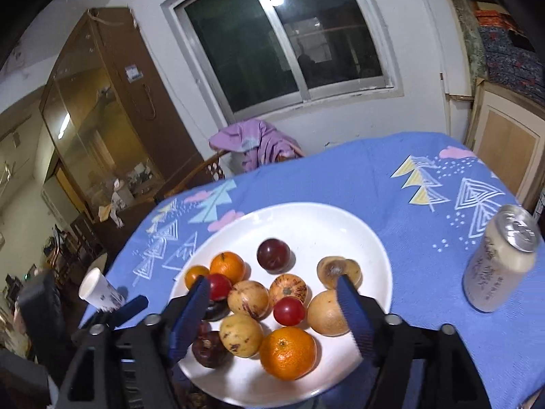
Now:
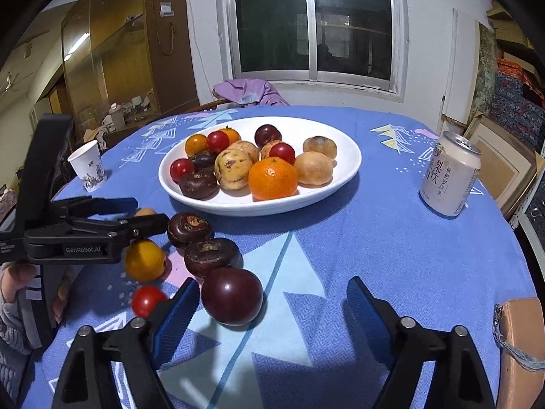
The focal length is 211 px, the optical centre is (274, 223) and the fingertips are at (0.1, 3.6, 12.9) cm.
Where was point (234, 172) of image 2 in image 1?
[242, 353]
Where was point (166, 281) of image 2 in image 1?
out of view
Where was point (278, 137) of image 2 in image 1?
[285, 258]
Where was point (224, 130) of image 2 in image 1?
[222, 263]
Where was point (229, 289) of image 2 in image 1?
out of view
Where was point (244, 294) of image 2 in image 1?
out of view
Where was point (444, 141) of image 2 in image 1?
[496, 235]
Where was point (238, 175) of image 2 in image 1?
[247, 354]
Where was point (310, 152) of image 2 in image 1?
[325, 292]
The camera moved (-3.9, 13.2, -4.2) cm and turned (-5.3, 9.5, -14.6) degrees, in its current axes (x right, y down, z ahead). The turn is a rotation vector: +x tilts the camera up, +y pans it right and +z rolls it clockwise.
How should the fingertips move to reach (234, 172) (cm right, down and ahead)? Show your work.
In image 1: (242, 353)
Lens distortion: too large to triangulate
Depth by eye: about 19.6 cm
Right of the camera: about -3.8 cm
Down from the camera: about -4.9 cm
Offset = (right, down, depth) - fingertips = (-3.8, -4.9, 19.6) - (0.1, 3.6, 12.9) = (-3.9, -8.5, 6.7) cm
Between the fingers? no
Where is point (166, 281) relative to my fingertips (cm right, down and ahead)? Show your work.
In image 1: out of view, so can't triangulate
Depth by eye: about 15.8 cm
Right of the camera: about -9.2 cm
Down from the camera: about 5.0 cm
Offset = (right, down, depth) - fingertips = (-9.2, 5.0, 15.8) - (0.1, 3.6, 12.9) = (-9.3, 1.4, 2.9) cm
Between the fingers? no
